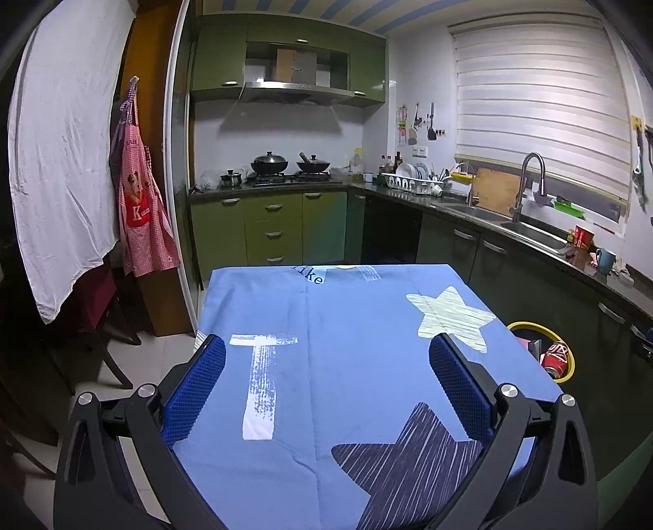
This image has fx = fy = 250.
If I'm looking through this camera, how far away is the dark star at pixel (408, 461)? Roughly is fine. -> approximately 22 centimetres
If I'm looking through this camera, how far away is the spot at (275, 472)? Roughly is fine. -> approximately 21 centimetres
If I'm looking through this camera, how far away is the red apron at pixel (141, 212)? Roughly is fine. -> approximately 96 centimetres
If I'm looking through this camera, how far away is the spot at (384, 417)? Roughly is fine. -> approximately 28 centimetres
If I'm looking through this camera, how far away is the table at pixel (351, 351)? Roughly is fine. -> approximately 40 centimetres
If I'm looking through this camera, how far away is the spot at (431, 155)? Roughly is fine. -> approximately 179 centimetres
